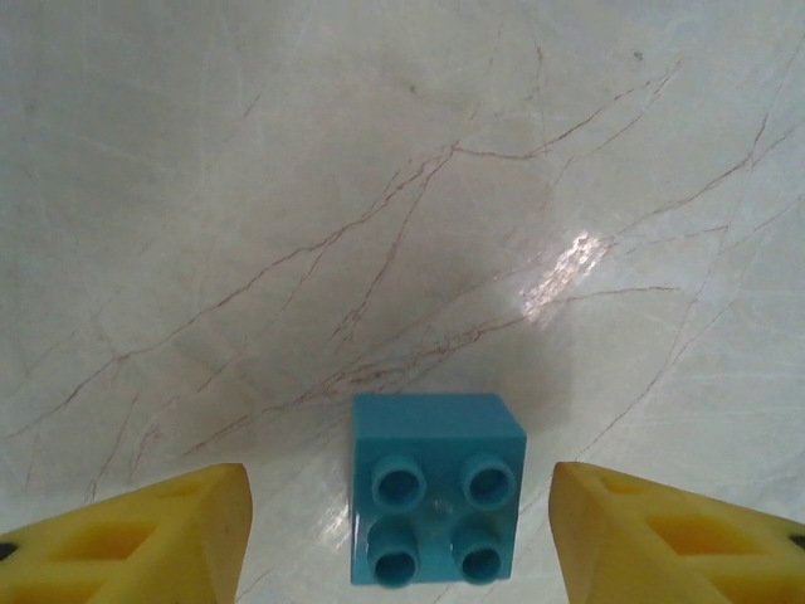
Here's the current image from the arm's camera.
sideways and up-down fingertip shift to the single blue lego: Right 0.7 cm, up 0.3 cm
